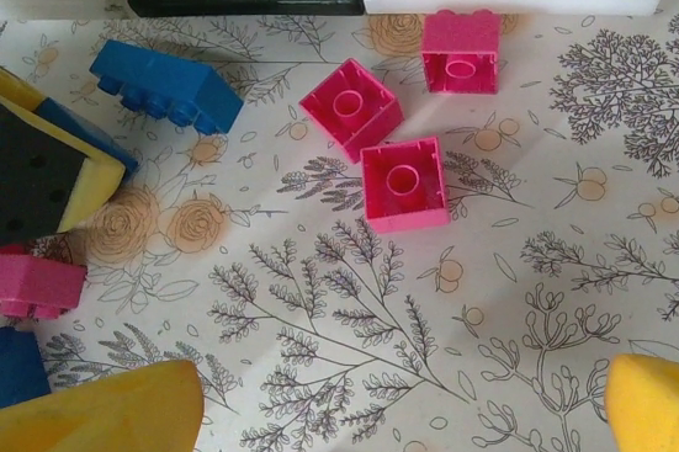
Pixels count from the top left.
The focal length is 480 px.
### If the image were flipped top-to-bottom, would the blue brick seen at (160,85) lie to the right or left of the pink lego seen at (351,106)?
left

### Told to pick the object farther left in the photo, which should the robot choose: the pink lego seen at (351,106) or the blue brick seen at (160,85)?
the blue brick

